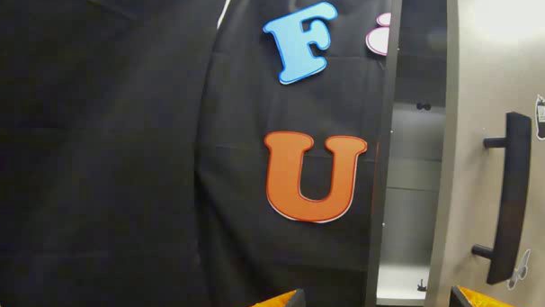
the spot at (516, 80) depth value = 17.8 cm
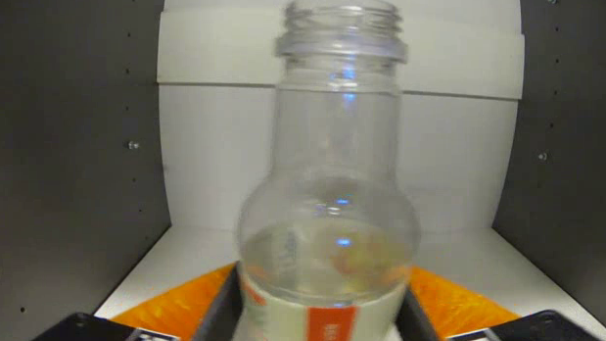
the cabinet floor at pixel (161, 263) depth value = 25.0 cm
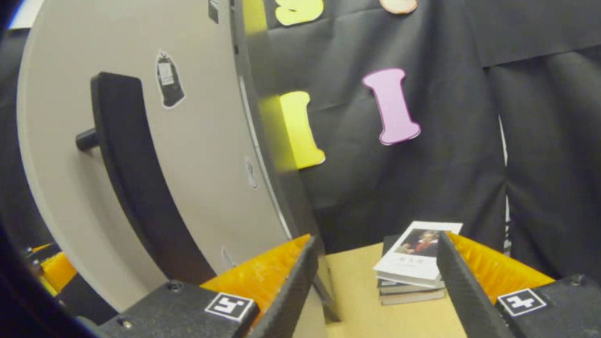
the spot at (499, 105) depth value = 74.0 cm
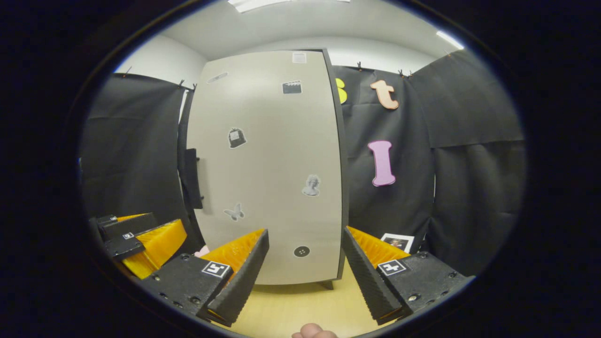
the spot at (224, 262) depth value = 7.8 cm
